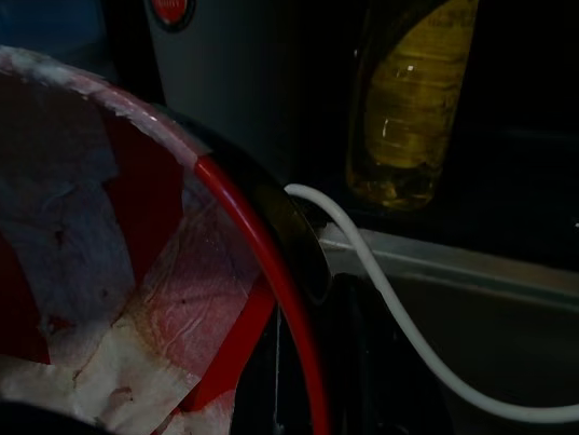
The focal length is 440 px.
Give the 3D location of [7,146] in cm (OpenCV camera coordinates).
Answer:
(-6.8, -1.7, 10.3)

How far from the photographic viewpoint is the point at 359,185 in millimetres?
385

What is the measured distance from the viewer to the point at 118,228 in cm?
12.3

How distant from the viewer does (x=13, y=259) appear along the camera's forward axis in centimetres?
13.4

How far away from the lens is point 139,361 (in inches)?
5.25

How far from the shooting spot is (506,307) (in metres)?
0.332

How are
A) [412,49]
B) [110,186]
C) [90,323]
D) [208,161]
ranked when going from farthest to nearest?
[412,49] > [90,323] > [110,186] > [208,161]

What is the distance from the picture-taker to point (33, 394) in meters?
0.135

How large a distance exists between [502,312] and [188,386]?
0.937 ft

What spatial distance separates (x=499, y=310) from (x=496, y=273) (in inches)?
1.14

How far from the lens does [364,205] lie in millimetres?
381

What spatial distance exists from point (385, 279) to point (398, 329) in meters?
0.264

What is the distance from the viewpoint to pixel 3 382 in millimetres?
137

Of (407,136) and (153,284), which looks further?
(407,136)

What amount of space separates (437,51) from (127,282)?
279mm

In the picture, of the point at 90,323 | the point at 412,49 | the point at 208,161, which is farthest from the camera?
the point at 412,49

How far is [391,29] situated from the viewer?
12.72 inches

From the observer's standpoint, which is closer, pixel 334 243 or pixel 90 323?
pixel 90 323

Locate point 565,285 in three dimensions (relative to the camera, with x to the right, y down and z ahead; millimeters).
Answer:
(207, 51, 320)

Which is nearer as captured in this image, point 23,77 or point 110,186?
point 23,77

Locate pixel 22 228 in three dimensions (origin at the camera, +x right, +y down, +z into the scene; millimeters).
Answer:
(-79, 3, 127)

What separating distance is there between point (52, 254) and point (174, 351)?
1.88 inches

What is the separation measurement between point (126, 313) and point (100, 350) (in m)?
0.016
